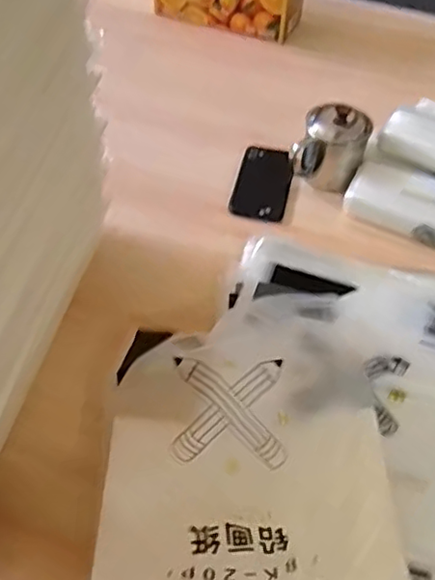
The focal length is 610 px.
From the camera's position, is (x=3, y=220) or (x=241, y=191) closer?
(x=3, y=220)

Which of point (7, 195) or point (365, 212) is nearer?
point (7, 195)

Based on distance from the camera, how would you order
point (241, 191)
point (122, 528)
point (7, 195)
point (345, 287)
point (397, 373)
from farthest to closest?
point (241, 191) > point (345, 287) > point (397, 373) > point (122, 528) > point (7, 195)

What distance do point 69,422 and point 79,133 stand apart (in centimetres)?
27.4

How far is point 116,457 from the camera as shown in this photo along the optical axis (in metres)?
0.561

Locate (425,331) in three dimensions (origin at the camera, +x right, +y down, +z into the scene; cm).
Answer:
(23.8, 4.7, 70.1)

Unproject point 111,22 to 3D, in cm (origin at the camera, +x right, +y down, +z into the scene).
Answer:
(-17.4, -44.0, 100.0)

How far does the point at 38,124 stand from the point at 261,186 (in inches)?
16.43

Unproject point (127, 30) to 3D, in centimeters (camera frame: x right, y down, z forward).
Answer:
(-14.9, -43.3, 101.4)

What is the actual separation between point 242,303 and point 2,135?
1.157 ft

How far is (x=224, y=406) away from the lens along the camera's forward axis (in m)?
0.569

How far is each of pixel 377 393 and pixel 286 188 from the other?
329 millimetres

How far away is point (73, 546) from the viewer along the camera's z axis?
0.525 m

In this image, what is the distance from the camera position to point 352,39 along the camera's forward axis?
1.112 metres

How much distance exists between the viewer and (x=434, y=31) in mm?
1138

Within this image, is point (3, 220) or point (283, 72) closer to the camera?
point (3, 220)

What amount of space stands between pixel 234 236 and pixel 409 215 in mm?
227

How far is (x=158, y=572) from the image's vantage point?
1.600 feet

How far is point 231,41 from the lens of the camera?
42.35 inches

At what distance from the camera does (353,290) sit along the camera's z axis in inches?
29.02

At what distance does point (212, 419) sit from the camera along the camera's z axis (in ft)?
1.842

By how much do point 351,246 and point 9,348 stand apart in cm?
45.0

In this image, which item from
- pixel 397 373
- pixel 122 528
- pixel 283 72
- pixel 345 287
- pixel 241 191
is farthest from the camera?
pixel 283 72
